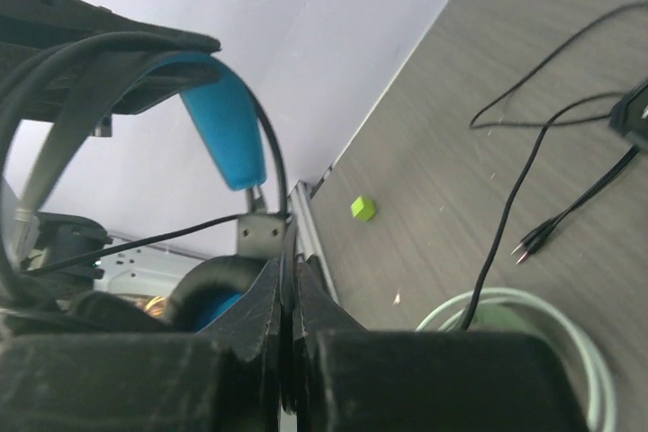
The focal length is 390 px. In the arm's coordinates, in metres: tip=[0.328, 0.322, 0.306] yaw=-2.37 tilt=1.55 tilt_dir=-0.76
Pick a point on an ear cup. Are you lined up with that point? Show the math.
Ear cup: pixel (222, 276)
Going straight down, the gripper lands at: (621, 382)
Offset right in the picture ≈ -0.107 m
Offset up in the picture ≈ 0.051 m
Picture right, in the arm's axes = (cos(yaw), sin(yaw)) = (cos(-2.37), sin(-2.37)) = (-0.717, -0.697)
Picture up, in the arm's axes = (-sin(yaw), cos(yaw)) = (0.697, -0.717)
Move = offset right × picture right + offset up × picture up = -0.107 × (-0.717, -0.697) + 0.051 × (0.697, -0.717) = (0.112, 0.038) m
Target = tip + move = (0.328, 0.322) + (0.112, 0.038) = (0.440, 0.360) m
Length of the move = √(0.112² + 0.038²) = 0.118 m
Lined up (within 0.02 m)? 0.118 ≥ 0.02, so no
